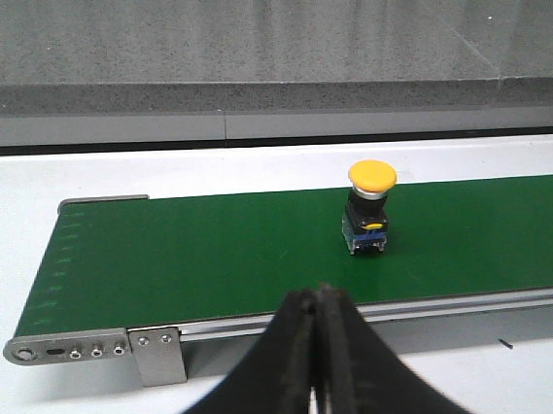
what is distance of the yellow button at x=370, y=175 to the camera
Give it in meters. Looks like 0.365 m.
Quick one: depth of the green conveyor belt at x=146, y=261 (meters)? Its depth is about 0.387 m.
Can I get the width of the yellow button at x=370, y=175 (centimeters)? About 3.6 cm across.
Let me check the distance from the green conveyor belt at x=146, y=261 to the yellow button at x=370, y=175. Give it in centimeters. Roughly 19.3 cm.
